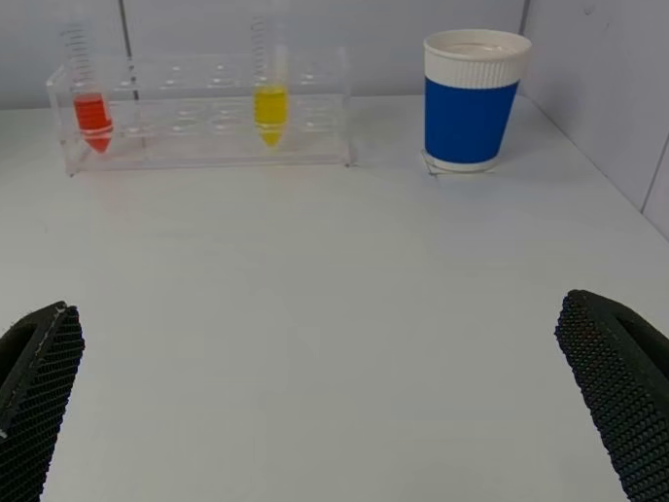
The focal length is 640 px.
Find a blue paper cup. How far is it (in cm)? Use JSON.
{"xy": [475, 58], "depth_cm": 44.0}
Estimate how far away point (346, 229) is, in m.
0.436
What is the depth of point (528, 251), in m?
0.405
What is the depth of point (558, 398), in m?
0.301
